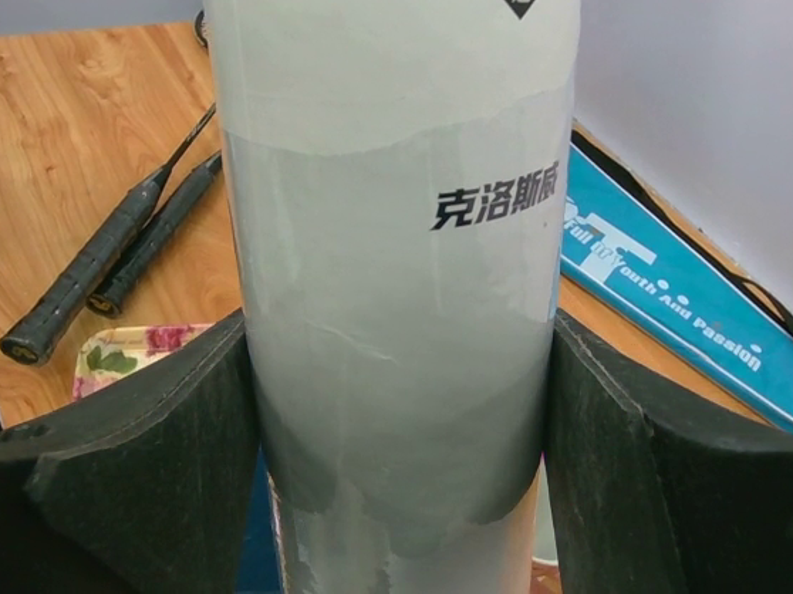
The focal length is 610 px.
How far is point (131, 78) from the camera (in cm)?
64.5
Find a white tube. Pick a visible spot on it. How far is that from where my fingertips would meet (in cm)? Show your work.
Where the fingertips would meet: at (374, 323), depth ≈ 14.9 cm
White tube: at (394, 17), depth ≈ 7.4 cm
Forward = object depth − fingertip depth = 7.4 − 14.9 = -7.5 cm
Right of the fingertips ≈ 0.5 cm
Down from the fingertips ≈ -4.6 cm
Total distance = √(forward² + right² + down²) = √((-7.5)² + 0.5² + (-4.6)²) = 8.8 cm
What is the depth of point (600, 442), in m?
0.093
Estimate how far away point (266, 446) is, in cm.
12.1
